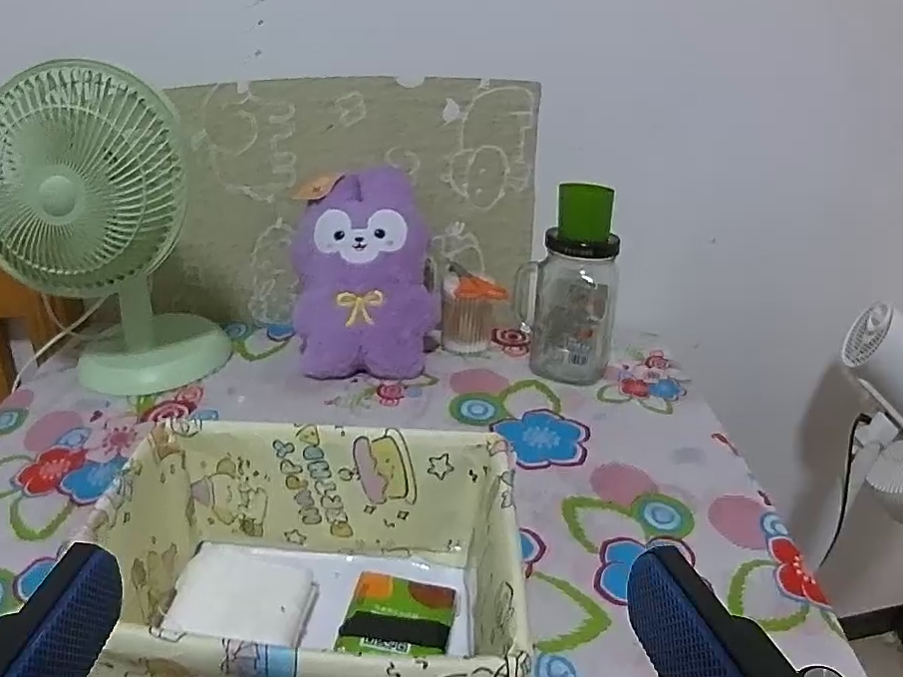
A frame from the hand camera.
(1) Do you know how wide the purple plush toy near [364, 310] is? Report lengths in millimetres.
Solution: approx. 120 millimeters
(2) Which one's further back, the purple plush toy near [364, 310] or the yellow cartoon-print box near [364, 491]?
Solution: the purple plush toy
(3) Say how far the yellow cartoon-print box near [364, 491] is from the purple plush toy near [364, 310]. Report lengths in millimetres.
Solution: approx. 265 millimeters
